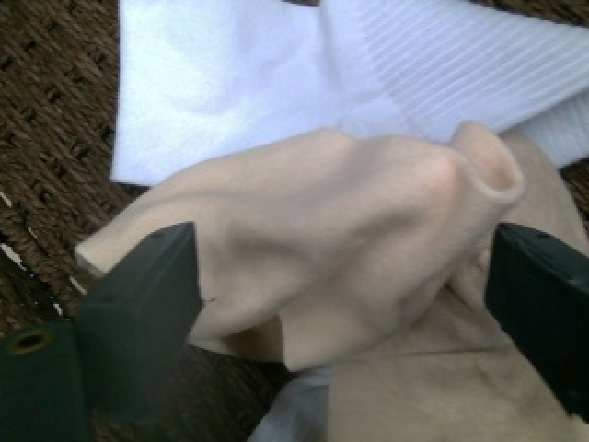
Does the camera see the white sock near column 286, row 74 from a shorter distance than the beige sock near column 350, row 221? nope
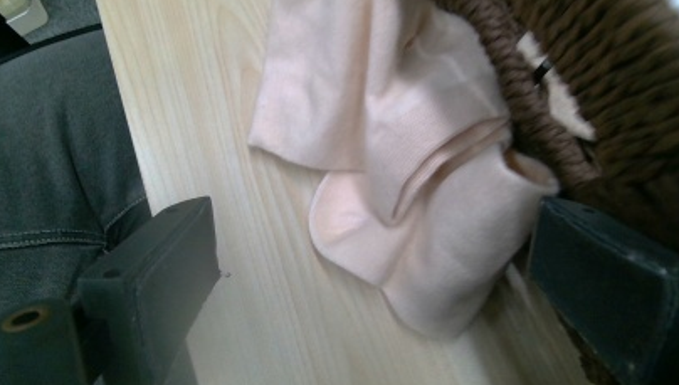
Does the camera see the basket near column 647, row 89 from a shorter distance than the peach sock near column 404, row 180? yep
